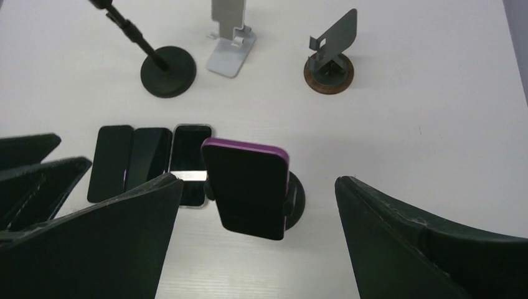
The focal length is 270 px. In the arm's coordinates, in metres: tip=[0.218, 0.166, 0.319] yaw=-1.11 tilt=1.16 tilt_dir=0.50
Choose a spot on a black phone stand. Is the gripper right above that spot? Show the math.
Black phone stand: at (290, 202)
Where the gripper would land: (268, 198)
Error right in the picture ≈ 0.019 m
Error up in the picture ≈ -0.003 m
Picture right, in the arm's axes = (cos(yaw), sin(yaw)) = (cos(-1.11), sin(-1.11)) = (0.445, -0.896)
Picture up, in the arm's axes = (-sin(yaw), cos(yaw)) = (0.896, 0.445)
Move = error right · picture right + error up · picture up = 0.019 · (0.445, -0.896) + (-0.003) · (0.896, 0.445) = (0.006, -0.018) m
Goal = tip + move = (0.218, 0.166) + (0.006, -0.018) = (0.224, 0.148) m
Distance to move = √(0.006² + (-0.018)²) = 0.019 m
Lined up (within 0.02 m)? 0.019 < 0.02, so yes
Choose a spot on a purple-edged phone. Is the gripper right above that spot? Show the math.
Purple-edged phone: at (246, 166)
Where the gripper would land: (268, 198)
Error right in the picture ≈ -0.015 m
Error up in the picture ≈ 0.022 m
Picture right, in the arm's axes = (cos(yaw), sin(yaw)) = (cos(-1.11), sin(-1.11)) = (0.445, -0.896)
Picture up, in the arm's axes = (-sin(yaw), cos(yaw)) = (0.896, 0.445)
Move = error right · picture right + error up · picture up = -0.015 · (0.445, -0.896) + 0.022 · (0.896, 0.445) = (0.013, 0.023) m
Goal = tip + move = (0.218, 0.166) + (0.013, 0.023) = (0.231, 0.189) m
Distance to move = √(0.013² + 0.023²) = 0.026 m
Lined up (within 0.02 m)? 0.026 ≥ 0.02, so no
